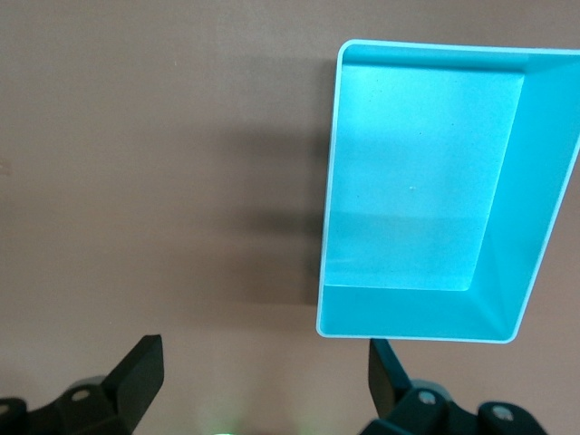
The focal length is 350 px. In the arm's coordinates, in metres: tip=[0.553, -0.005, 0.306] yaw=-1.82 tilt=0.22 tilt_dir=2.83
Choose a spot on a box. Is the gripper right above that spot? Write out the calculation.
Box: pixel (331, 182)
Going straight down, the gripper lands at: (284, 186)
Offset right in the image ≈ 0.051 m
Offset up in the image ≈ 0.028 m
Image right, in the arm's axes = (cos(yaw), sin(yaw)) = (cos(-1.82), sin(-1.82)) = (-0.247, -0.969)
Image up, in the arm's axes = (-sin(yaw), cos(yaw)) = (0.969, -0.247)
Move = offset right × image right + offset up × image up = 0.051 × (-0.247, -0.969) + 0.028 × (0.969, -0.247) = (0.015, -0.056) m
Target = tip + move = (0.553, -0.005) + (0.015, -0.056) = (0.568, -0.061) m
Length of the move = √(0.015² + (-0.056)²) = 0.058 m
Lined up (within 0.02 m)? 0.058 ≥ 0.02, so no
